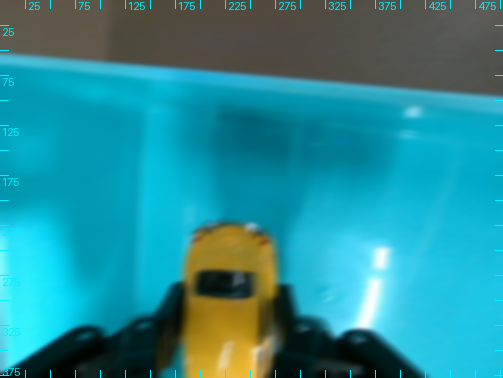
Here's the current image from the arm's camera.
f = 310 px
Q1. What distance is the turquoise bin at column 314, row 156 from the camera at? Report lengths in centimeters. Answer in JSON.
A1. {"answer_cm": 19.3}

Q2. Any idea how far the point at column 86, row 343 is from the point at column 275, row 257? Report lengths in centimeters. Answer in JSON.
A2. {"answer_cm": 8.8}

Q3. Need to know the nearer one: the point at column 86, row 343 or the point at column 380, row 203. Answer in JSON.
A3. {"answer": "point at column 86, row 343"}

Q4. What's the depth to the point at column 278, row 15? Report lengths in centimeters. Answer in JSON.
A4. {"answer_cm": 18.5}

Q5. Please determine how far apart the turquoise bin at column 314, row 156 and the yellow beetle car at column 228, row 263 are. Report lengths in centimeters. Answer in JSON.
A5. {"answer_cm": 9.2}

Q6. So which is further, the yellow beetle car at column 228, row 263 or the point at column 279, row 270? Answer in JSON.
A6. {"answer": "point at column 279, row 270"}

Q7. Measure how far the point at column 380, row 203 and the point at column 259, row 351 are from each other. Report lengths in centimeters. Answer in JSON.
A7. {"answer_cm": 11.2}

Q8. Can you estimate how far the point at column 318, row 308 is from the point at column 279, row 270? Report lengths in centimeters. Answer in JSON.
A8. {"answer_cm": 3.8}

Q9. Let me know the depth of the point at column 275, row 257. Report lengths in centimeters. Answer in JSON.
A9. {"answer_cm": 15.5}

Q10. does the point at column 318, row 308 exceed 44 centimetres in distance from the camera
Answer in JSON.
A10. {"answer": false}

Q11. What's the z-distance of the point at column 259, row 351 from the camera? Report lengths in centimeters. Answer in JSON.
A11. {"answer_cm": 13.2}

